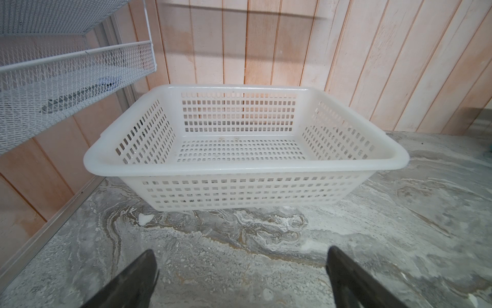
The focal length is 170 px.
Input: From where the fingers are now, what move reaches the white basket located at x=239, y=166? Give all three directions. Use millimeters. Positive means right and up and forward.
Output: [+1, +5, +85]
